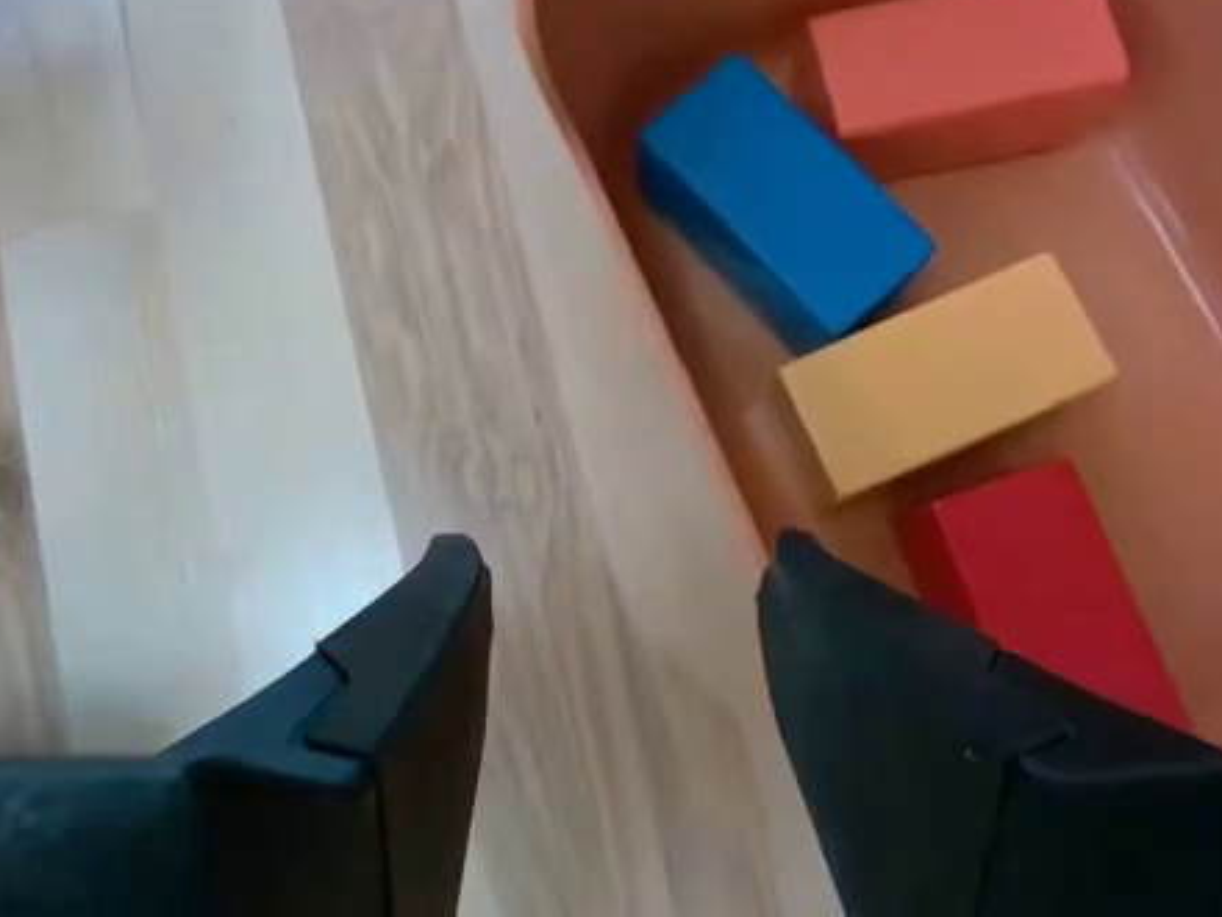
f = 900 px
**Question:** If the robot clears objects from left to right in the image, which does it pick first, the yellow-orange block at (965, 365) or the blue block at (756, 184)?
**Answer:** The blue block

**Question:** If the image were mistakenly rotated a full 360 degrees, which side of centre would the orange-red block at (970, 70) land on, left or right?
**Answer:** Right

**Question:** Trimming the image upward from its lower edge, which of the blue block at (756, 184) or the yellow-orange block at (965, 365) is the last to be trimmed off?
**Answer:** The blue block

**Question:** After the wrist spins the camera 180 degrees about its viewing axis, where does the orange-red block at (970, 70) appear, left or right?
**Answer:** Left

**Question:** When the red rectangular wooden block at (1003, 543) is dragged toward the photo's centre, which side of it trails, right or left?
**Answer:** Right

